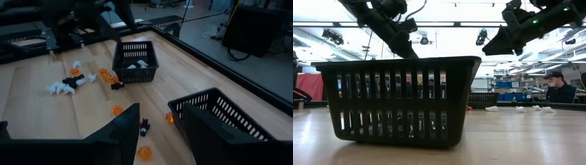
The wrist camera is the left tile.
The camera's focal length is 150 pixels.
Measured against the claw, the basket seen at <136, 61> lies left.
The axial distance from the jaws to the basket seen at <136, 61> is 36.2 cm.
